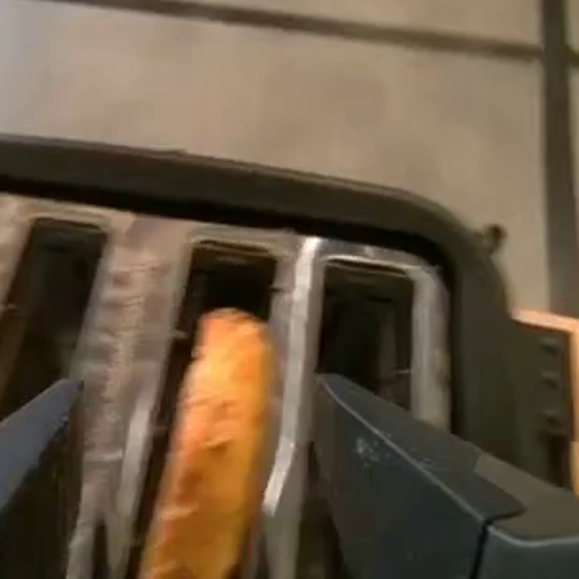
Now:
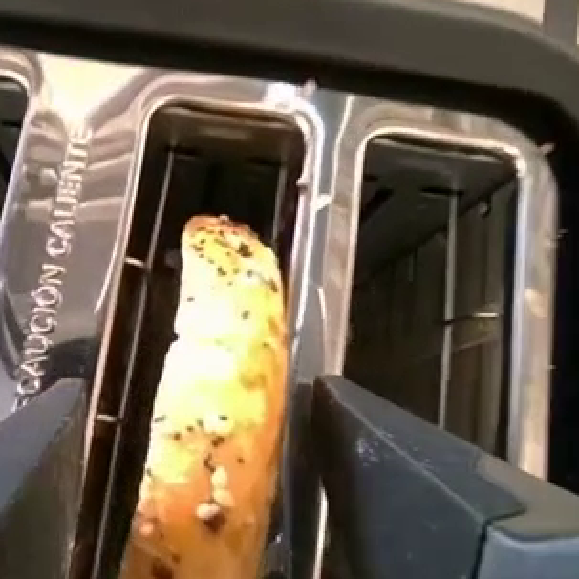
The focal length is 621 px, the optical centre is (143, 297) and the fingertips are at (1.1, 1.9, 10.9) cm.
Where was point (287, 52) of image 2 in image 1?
[272, 211]
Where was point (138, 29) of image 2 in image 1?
[180, 198]
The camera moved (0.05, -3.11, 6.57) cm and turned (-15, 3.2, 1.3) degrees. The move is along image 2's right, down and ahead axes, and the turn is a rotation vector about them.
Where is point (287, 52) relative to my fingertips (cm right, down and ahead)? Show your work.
Match in image 1: (272, 211)
Lens distortion: small
With the camera's turn undone = (272, 211) rotated by (15, -3.2, -1.3) degrees = (240, 34)
Shift in x = 240 - 287 = -47 px
Pixels from centre = 240 - 143 = 97 px
Depth = (focal length · move right - pixels from centre · move ahead) / shift = (621 · 0.05 - 97 · 6.57) / (-47) = (31.05 - 637.29) / (-47) = -606.24 / (-47) = 12.9 cm
Right of the camera = (x - centre x) · depth / focal length = (287 - 143) · 12.9 / 621 = 3.0 cm
Down from the camera = (y - centre y) · depth / focal length = (52 - 297) · 12.9 / 621 = -5.1 cm
From the fingertips = (right, down, depth) - fingertips = (3.0, -5.1, 12.9) - (1.1, 1.9, 10.9) = (1.9, -7.0, 2.0) cm
Between the fingers? no
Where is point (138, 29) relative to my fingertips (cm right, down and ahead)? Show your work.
Match in image 1: (180, 198)
Lens distortion: small
With the camera's turn undone = (180, 198) rotated by (15, -3.2, -1.3) degrees = (142, 20)
Shift in y = 20 - 29 = -9 px, too small to triangulate
Estimated depth ≈ 12.1 cm
Right of the camera = (x - centre x) · depth / focal length = (138 - 143) · 12.1 / 621 = -0.1 cm
Down from the camera = (y - centre y) · depth / focal length = (29 - 297) · 12.1 / 621 = -5.2 cm
From the fingertips = (right, down, depth) - fingertips = (-0.1, -5.2, 12.1) - (1.1, 1.9, 10.9) = (-1.2, -7.1, 1.2) cm
Between the fingers? no
